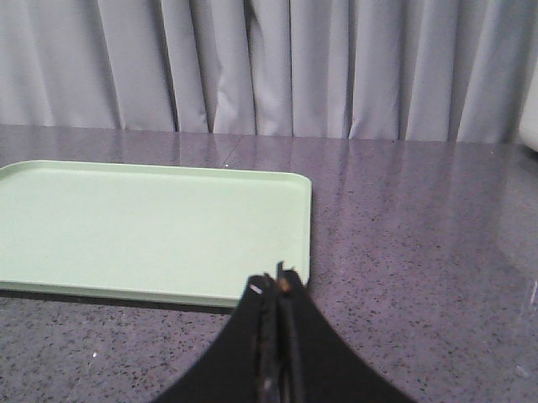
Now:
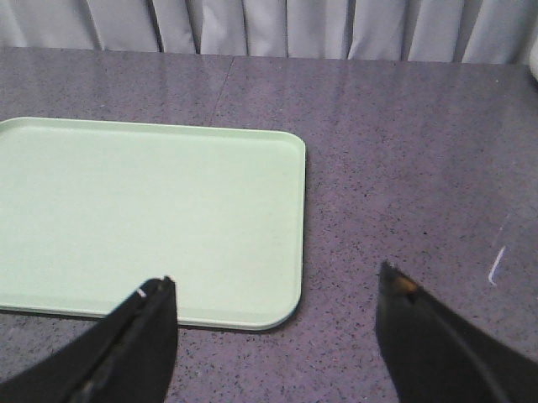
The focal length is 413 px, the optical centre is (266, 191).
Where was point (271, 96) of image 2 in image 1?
[278, 157]
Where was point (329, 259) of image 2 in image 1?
[339, 263]
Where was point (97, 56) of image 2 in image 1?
[117, 132]
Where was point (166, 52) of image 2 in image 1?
[181, 131]
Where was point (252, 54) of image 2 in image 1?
[260, 133]
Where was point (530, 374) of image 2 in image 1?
on the gripper
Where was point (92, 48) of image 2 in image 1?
[113, 127]
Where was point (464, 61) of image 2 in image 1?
[458, 140]
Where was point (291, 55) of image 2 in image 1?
[296, 135]
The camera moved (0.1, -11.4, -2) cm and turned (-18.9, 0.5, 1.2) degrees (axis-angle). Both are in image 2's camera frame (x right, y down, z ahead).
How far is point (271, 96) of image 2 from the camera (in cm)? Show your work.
Same point in image 1: (278, 157)
Lens distortion: small
Without the rotation = (278, 157) rotated by (18.9, -0.5, -1.2) degrees = (273, 10)
Parallax in y = 10 - 96 = -86 px
Pixels from centre = 10 - 191 = -181 px
Depth = (focal length · move down - pixels from centre · move ahead) / parallax = (413 · (-11.4) - (-181) · (-2)) / (-86) = (-4708.2 - 362) / (-86) = -5070.2 / (-86) = 59.0 cm
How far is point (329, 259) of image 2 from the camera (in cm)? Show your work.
Same point in image 1: (339, 263)
Lens distortion: small
Without the rotation = (339, 263) rotated by (18.9, -0.5, -1.2) degrees = (335, 124)
Parallax in y = 124 - 259 = -135 px
Pixels from centre = 124 - 191 = -67 px
Depth = (focal length · move down - pixels from centre · move ahead) / parallax = (413 · (-11.4) - (-67) · (-2)) / (-135) = (-4708.2 - 134) / (-135) = -4842.2 / (-135) = 35.9 cm
